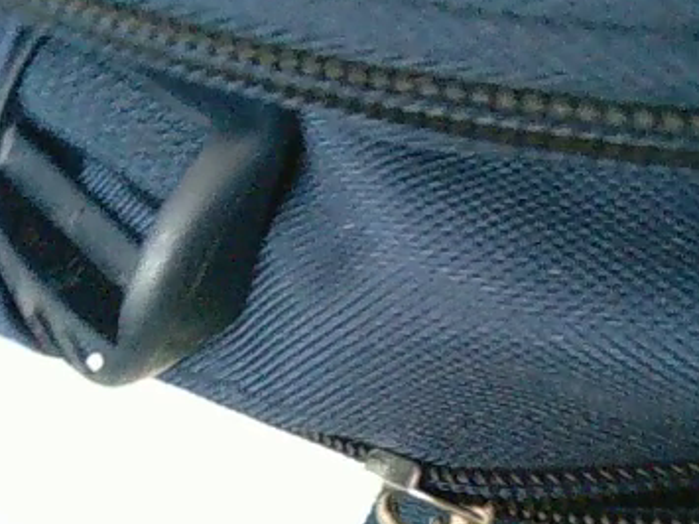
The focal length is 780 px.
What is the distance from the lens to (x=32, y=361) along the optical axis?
0.154 meters

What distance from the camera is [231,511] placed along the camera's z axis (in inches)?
5.20

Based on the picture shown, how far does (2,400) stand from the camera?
0.158 m

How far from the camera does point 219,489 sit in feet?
0.437

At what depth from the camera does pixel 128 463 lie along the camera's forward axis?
0.143 meters

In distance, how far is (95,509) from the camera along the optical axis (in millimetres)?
146

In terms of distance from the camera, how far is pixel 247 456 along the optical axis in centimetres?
13.1

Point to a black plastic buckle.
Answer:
(138, 268)
